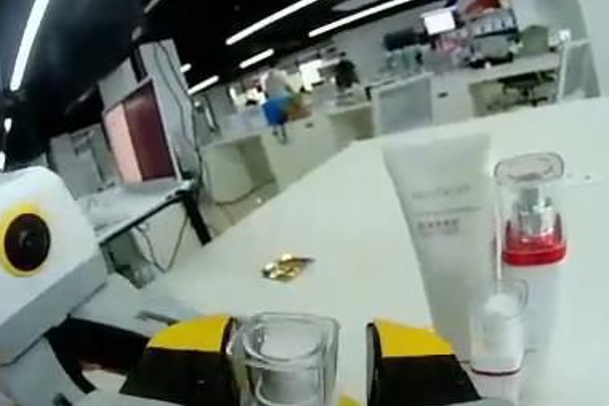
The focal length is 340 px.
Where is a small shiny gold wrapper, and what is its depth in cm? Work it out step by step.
Position in the image: (284, 268)
Edges: (269, 276), (309, 256)
Size in the image = √((309 − 269)² + (276 − 256)²) = 45 px
Real size ≈ 6.7 cm
Distance from the camera = focal length × real size ÷ size in the image = 340 × 6.7 ÷ 45 = 50.6 cm
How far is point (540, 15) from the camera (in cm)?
373.8
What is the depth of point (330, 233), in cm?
55.7
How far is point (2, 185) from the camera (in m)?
0.09
